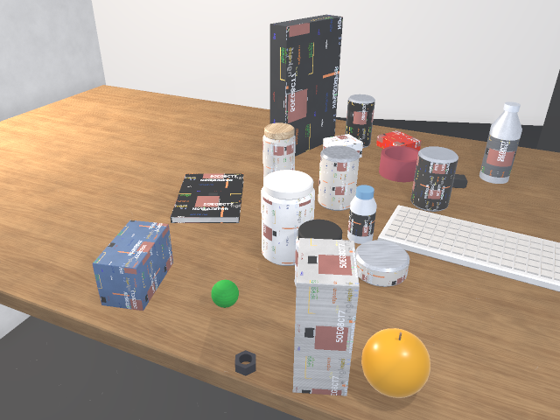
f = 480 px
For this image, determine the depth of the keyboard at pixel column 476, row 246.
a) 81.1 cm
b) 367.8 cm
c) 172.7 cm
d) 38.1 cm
a
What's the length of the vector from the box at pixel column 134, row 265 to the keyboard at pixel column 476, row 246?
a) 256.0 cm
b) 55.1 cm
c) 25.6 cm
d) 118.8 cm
b
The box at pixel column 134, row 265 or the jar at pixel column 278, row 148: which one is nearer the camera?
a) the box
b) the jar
a
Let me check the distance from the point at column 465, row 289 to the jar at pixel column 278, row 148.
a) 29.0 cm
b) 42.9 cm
b
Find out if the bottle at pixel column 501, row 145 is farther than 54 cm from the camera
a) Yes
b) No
a
